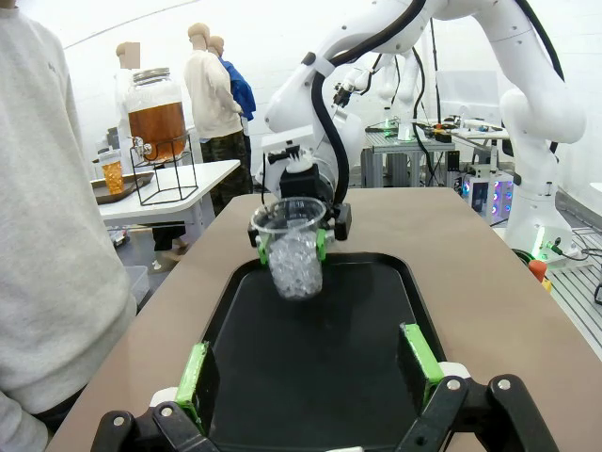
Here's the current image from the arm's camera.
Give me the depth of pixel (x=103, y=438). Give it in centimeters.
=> 7.4
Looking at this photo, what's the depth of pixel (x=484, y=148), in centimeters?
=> 248.2
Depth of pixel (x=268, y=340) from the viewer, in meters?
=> 0.385
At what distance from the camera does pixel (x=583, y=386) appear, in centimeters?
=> 25.2
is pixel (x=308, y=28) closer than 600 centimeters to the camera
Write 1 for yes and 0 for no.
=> 1
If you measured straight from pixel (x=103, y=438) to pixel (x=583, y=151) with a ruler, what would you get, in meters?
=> 3.688
